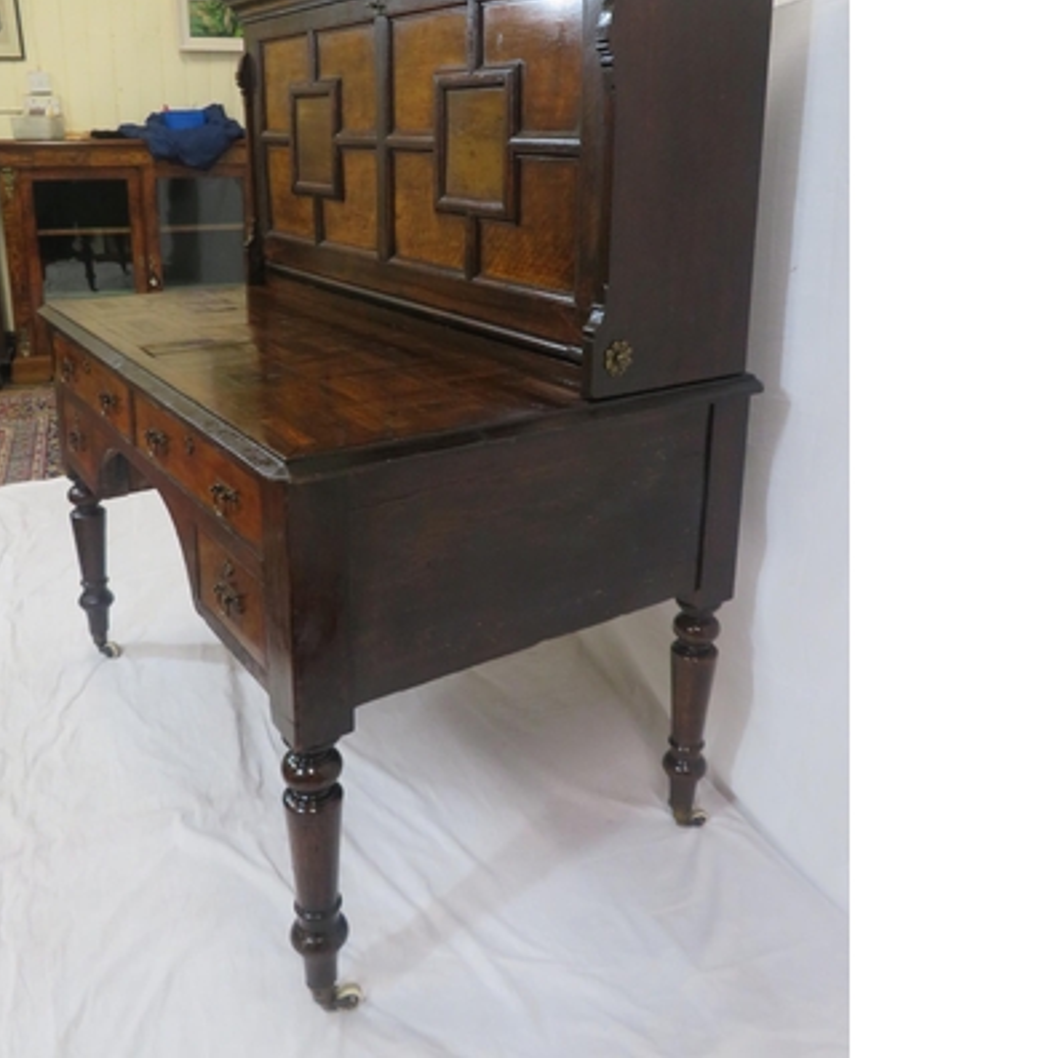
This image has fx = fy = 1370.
viewer distance to the desk side panel @ x=522, y=541 (m) = 1.78
max dimension of the turned wooden leg @ x=316, y=869 (m) = 0.33
nearer item, the turned wooden leg @ x=316, y=869 vs the wooden side table = turned wooden leg
true distance the turned wooden leg @ x=316, y=869 to the blue cloth @ x=188, y=140 (m) = 2.60
point-to-point distance the desk side panel @ x=522, y=541–the wooden side table @ x=84, y=225 (m) = 2.58
